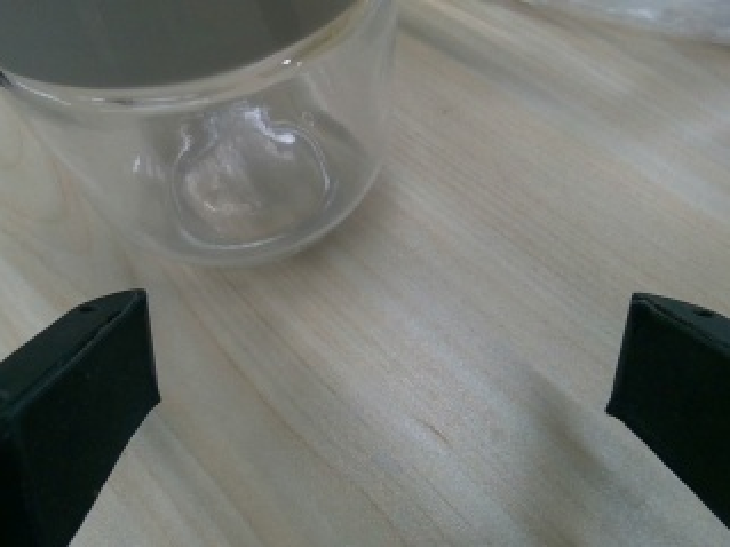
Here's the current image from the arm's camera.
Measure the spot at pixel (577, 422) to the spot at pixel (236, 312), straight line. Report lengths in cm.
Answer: About 8.7 centimeters.
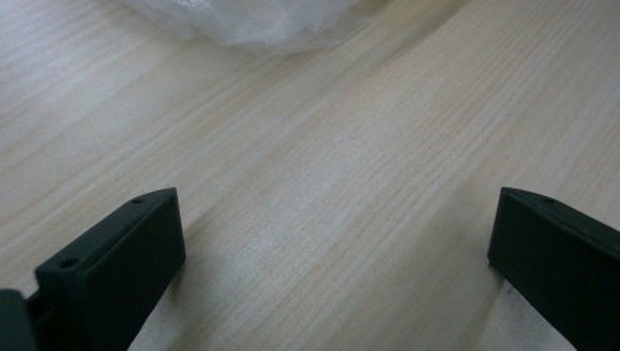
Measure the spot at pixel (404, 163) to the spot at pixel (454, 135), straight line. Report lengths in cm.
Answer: About 2.4 centimeters.
